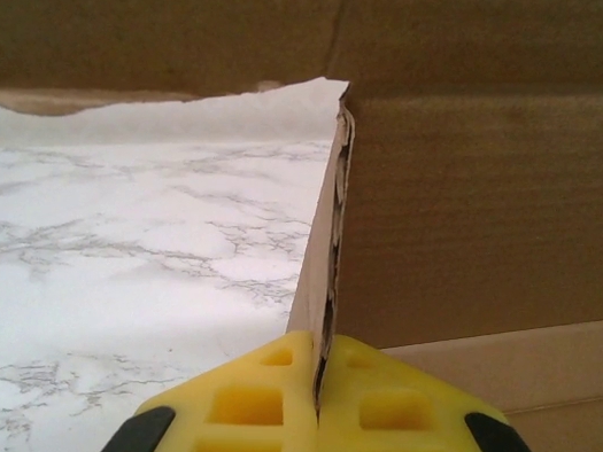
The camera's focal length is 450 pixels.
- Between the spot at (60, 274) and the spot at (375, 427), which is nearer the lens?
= spot at (375, 427)
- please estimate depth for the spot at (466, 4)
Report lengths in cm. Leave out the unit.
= 6.1
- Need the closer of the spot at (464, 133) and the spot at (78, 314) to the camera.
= spot at (464, 133)
